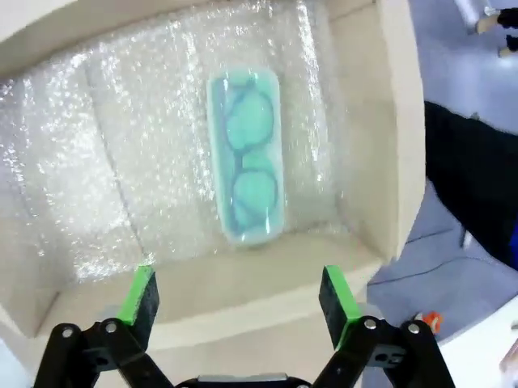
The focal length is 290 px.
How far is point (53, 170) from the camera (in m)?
0.24
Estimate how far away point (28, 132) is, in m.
0.22
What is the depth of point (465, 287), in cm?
165.2
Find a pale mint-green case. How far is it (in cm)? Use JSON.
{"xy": [244, 97], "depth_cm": 23.0}
